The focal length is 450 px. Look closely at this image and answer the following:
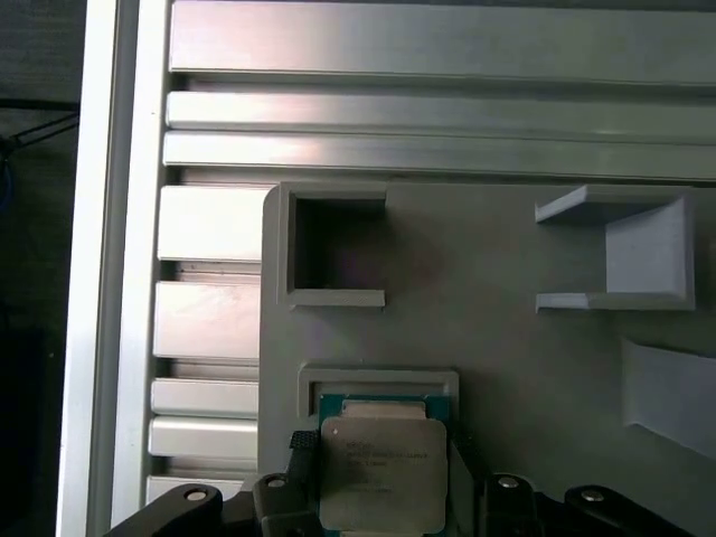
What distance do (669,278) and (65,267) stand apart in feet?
3.975

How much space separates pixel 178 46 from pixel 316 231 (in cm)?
10.1

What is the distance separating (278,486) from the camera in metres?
0.111

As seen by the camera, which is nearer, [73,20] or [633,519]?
[633,519]

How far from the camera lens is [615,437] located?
0.170 m

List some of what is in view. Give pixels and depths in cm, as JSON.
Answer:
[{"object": "shallow pocket", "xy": [382, 378], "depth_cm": 16.2}, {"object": "green strip", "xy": [336, 405], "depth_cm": 15.4}]

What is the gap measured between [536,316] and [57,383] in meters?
1.185

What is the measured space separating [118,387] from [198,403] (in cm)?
3.5

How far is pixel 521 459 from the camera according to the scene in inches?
6.69

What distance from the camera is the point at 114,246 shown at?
0.610ft

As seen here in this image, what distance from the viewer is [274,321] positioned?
0.174 m

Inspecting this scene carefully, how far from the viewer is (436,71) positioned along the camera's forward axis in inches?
7.24

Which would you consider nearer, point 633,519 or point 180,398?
point 633,519

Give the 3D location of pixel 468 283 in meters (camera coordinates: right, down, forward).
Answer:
(0.044, 0.004, 0.173)

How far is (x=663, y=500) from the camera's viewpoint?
168mm

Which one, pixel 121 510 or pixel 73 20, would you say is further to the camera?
pixel 73 20

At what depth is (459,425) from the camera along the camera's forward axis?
155mm

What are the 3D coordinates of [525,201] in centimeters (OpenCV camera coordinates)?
(6.7, -2.8, 17.5)
